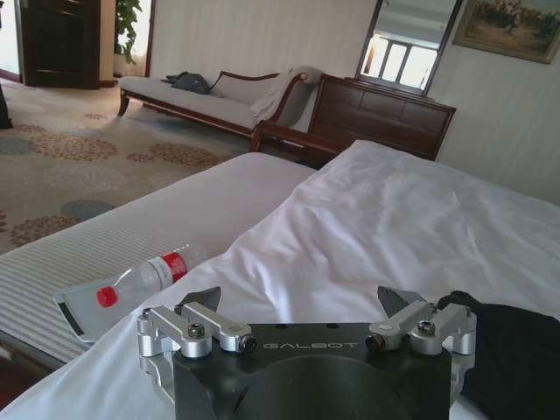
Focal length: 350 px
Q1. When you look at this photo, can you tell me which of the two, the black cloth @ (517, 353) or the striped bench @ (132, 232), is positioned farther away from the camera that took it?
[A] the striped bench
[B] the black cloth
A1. A

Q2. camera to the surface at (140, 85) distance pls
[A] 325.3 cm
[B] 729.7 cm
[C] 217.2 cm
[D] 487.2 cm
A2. A

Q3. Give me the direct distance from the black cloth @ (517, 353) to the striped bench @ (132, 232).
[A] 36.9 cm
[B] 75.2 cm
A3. B

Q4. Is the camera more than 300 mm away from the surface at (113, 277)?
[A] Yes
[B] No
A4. A

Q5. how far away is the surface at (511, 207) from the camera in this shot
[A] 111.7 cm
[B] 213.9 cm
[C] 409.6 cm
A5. A

